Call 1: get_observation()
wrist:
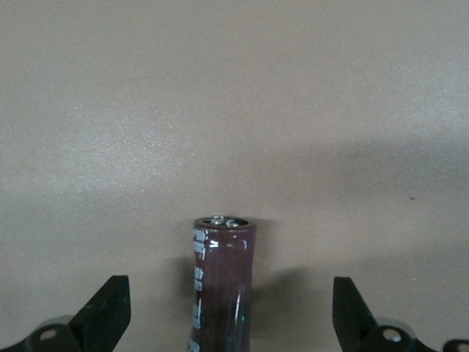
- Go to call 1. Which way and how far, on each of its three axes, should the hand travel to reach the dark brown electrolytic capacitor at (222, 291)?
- left: 0.3 cm, up: 1.0 cm, back: 1.6 cm
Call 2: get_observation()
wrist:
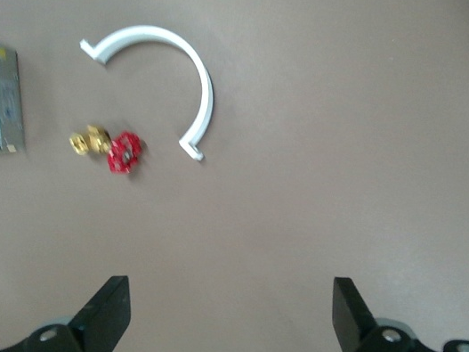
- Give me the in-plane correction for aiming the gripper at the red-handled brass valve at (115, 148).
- left: 14.4 cm, up: 6.1 cm
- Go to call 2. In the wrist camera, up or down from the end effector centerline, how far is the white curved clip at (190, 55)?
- up: 17.1 cm
